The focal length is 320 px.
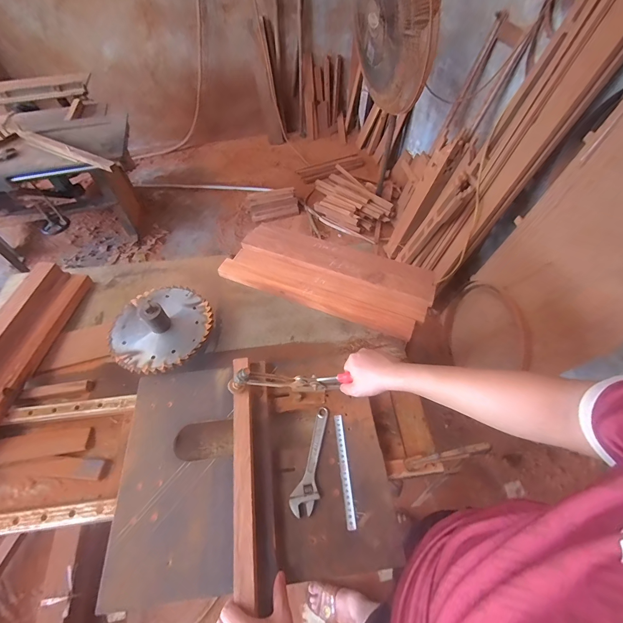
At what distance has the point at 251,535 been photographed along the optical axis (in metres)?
0.515

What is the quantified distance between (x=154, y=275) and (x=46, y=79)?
1.997 meters

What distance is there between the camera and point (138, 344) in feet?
2.459

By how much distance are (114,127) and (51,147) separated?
0.977 ft

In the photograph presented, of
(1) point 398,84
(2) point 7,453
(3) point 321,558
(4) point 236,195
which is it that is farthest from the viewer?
(4) point 236,195

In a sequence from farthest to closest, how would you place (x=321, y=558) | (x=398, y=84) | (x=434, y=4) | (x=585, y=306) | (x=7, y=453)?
(x=398, y=84) → (x=434, y=4) → (x=585, y=306) → (x=7, y=453) → (x=321, y=558)

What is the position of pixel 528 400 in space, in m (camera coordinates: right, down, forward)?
(0.282, 0.115, 0.413)

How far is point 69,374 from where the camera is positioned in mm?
790

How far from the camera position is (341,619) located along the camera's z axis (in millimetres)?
1112

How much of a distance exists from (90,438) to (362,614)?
3.215 ft

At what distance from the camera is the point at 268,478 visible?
23.16 inches

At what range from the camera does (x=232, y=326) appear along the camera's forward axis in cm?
86.8

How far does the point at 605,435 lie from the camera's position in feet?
1.055

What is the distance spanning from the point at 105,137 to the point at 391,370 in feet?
5.809

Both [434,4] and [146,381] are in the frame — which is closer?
[146,381]

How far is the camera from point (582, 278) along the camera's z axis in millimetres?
974

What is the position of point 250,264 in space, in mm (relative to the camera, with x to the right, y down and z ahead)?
(-183, -140, 958)

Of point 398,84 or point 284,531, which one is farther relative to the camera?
point 398,84

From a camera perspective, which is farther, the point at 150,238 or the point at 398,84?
the point at 150,238

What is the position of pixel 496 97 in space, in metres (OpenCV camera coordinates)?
(0.878, -1.013, 1.509)

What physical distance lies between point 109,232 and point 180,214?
1.719 feet

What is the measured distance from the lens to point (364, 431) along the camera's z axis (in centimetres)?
65.5

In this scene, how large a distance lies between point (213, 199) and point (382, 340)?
7.140 feet
